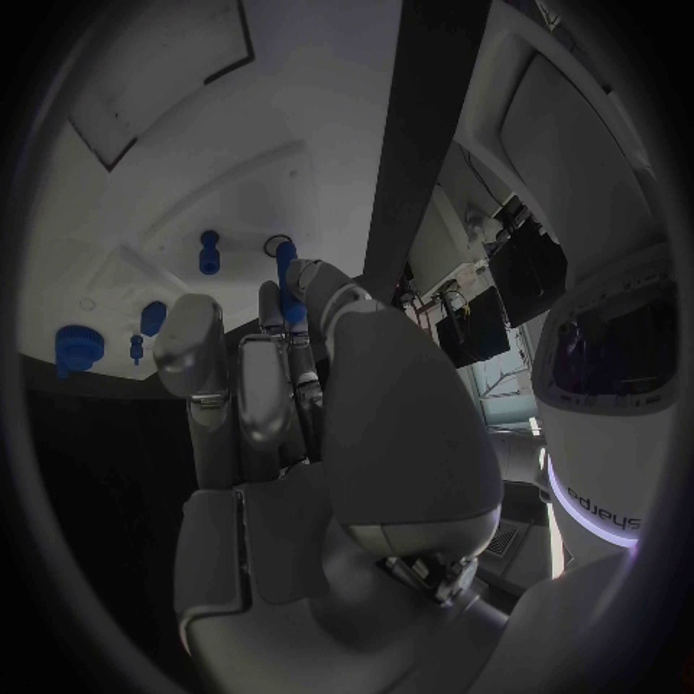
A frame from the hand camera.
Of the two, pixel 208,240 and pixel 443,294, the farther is pixel 443,294.
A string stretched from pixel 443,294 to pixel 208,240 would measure 134.5 centimetres.
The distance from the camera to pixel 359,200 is 13.2 centimetres.
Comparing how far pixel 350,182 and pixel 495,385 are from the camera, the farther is pixel 495,385.
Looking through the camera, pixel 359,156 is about 9.9 centimetres away.
